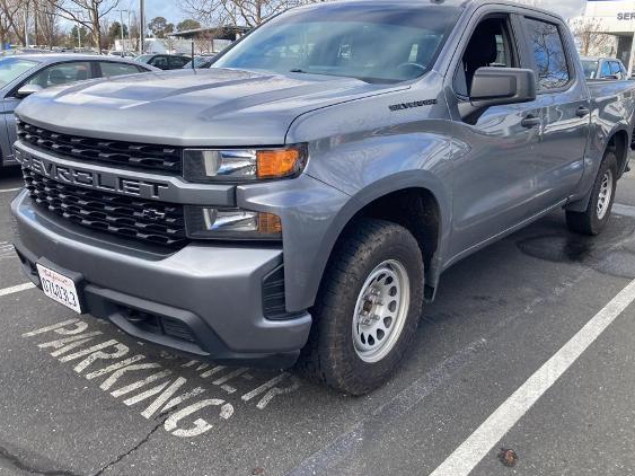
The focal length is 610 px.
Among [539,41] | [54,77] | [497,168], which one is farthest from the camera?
[54,77]

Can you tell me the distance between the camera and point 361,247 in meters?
2.67

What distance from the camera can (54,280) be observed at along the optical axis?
2723mm

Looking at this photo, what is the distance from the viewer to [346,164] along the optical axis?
254cm

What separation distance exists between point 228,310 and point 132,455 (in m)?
0.81

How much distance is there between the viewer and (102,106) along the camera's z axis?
2.58 metres

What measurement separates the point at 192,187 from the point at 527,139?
2490 mm

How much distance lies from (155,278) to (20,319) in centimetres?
188

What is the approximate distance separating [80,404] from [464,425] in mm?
1793

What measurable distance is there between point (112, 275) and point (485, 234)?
2.30 metres

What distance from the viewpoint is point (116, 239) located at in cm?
256

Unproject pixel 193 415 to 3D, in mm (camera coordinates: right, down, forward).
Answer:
(-572, 819, 2832)

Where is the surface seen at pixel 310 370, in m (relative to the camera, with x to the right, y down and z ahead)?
(-0.03, 0.60, 2.79)

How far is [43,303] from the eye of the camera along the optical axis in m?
3.98

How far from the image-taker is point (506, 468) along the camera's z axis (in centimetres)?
252

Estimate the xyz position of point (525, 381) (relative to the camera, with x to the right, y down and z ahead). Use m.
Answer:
(1.10, 0.76, 3.23)

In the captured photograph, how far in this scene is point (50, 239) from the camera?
269cm

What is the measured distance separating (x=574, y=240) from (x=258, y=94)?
14.2 ft

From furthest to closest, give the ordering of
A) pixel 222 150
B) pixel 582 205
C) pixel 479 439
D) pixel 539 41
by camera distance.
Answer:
1. pixel 582 205
2. pixel 539 41
3. pixel 479 439
4. pixel 222 150

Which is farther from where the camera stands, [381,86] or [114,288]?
[381,86]

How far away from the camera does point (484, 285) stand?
15.1 feet

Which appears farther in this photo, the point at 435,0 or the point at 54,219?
the point at 435,0

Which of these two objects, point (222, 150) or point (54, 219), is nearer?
point (222, 150)
